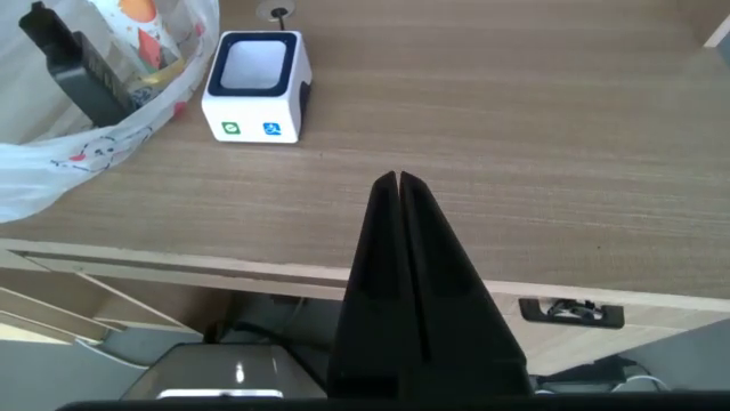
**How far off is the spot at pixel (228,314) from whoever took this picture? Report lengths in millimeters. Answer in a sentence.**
From the viewpoint of this photo, the spot at pixel (228,314) is 1014 mm away.

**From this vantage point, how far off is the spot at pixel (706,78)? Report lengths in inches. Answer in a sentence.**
The distance from the camera to the spot at pixel (706,78) is 17.9 in.

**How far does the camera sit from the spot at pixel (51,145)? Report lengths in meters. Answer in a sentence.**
The distance from the camera to the spot at pixel (51,145) is 0.330 m.

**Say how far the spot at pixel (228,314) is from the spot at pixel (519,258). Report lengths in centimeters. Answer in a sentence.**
In the real scene, the spot at pixel (228,314) and the spot at pixel (519,258) are separated by 88.6 cm, point to point.

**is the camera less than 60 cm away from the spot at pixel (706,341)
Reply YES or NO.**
NO

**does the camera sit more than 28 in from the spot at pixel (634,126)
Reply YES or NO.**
NO

